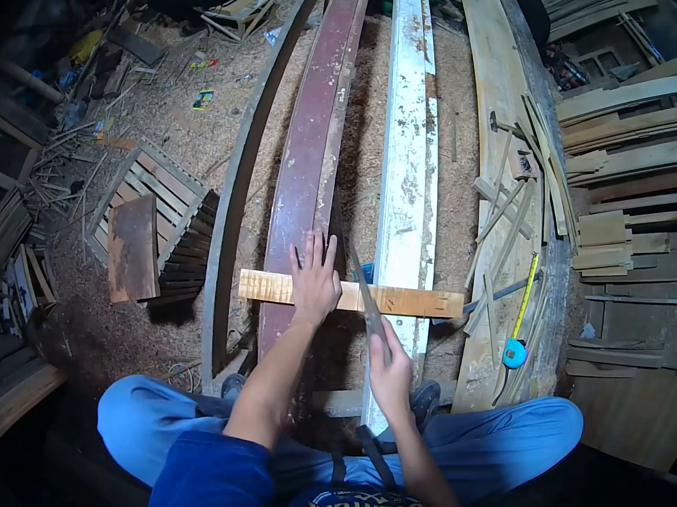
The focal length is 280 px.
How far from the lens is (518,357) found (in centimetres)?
59.1

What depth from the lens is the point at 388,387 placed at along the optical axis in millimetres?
365

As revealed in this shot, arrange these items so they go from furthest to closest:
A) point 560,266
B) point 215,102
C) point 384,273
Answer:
point 215,102
point 560,266
point 384,273

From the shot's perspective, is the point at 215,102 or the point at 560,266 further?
the point at 215,102

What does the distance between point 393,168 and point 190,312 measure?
104.4 cm

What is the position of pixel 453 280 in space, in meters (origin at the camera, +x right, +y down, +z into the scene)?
(0.473, 0.110, 1.068)

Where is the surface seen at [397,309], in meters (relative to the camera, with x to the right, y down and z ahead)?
(0.126, 0.120, 0.581)

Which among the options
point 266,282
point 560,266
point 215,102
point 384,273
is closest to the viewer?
point 266,282

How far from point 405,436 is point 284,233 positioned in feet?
1.460

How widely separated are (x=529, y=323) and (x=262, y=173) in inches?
44.48

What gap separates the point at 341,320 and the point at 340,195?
1.572 ft

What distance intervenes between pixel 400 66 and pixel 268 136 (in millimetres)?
685

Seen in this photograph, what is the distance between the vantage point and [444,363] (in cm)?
116.1

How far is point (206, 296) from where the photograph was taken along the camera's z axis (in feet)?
1.916

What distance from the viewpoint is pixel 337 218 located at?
106.3 cm

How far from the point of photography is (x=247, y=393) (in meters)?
0.285

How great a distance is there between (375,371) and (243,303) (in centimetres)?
85.7

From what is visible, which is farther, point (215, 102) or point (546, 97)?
point (215, 102)

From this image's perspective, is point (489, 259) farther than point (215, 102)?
No

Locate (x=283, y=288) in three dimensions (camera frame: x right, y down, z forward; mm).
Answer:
(-112, 69, 549)

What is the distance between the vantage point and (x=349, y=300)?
572mm

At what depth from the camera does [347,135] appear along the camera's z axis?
1.012 meters

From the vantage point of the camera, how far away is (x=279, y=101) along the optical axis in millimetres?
1173
